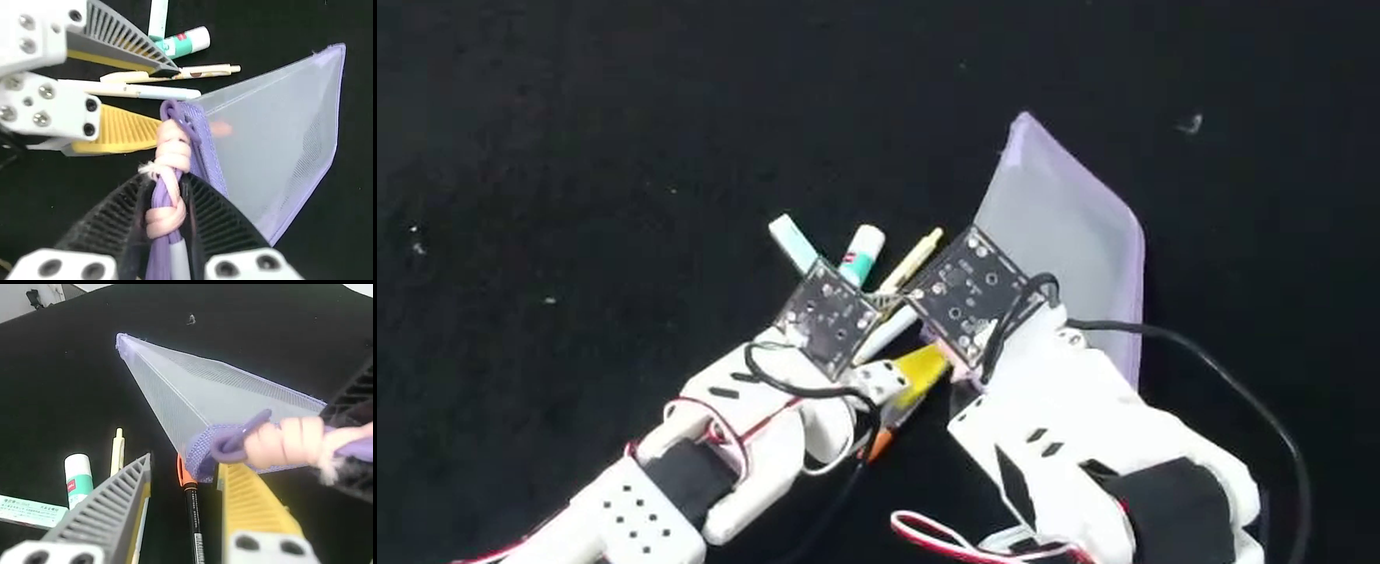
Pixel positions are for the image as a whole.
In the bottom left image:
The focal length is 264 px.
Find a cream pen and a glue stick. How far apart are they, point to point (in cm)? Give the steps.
Cream pen: at (116, 453), depth ~ 26.0 cm
Glue stick: at (79, 476), depth ~ 22.6 cm
Gap in the image plane ~ 2.8 cm
Depth gap = 26.0 - 22.6 = 3.4 cm
Distance = sqrt(gap in the image plane**2 + depth gap**2) = sqrt(2.8**2 + 3.4**2) = 4.4 cm
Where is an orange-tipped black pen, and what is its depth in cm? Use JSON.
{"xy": [191, 511], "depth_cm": 22.3}
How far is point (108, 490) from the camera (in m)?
0.102
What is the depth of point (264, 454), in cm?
9.5
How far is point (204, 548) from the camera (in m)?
0.208
